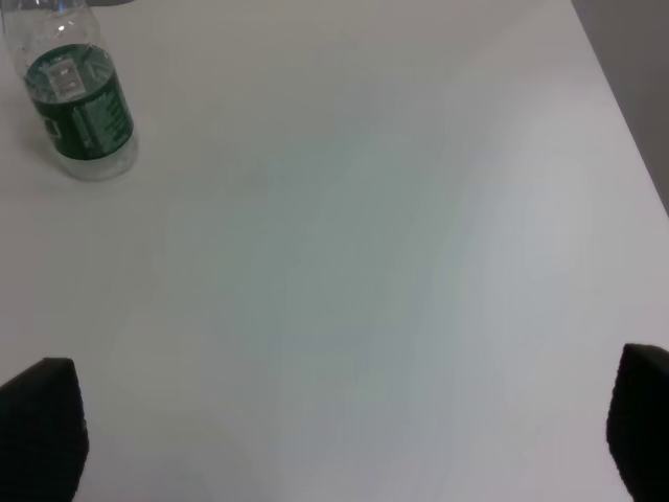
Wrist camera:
Operator: What distance is the bottle from the robot's fingertips?
A. 32.3 cm B. 16.4 cm
Robot: A
